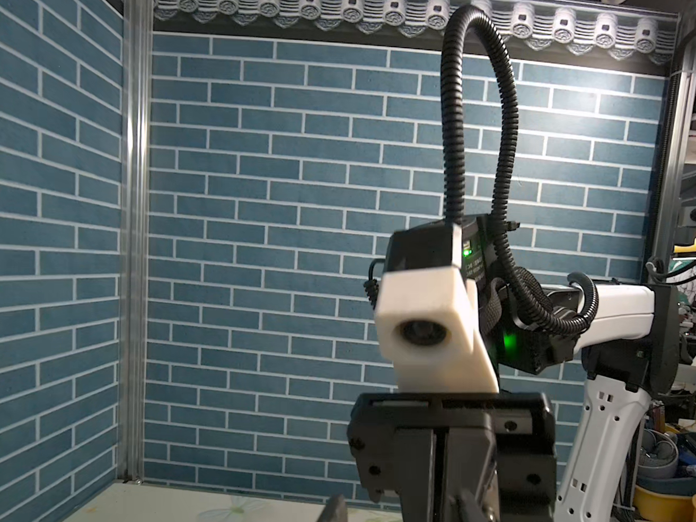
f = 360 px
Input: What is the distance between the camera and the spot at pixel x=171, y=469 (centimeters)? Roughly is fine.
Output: It's roughly 80 centimeters from the lens.
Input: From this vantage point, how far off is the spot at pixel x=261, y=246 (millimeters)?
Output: About 761 millimeters from the camera.
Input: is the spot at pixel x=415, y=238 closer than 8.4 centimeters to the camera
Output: no
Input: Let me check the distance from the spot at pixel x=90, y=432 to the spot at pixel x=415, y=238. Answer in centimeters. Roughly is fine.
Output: About 83 centimeters.
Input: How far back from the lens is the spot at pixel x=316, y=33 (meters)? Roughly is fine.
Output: About 0.74 meters.
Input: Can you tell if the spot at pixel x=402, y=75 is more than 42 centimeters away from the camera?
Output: yes
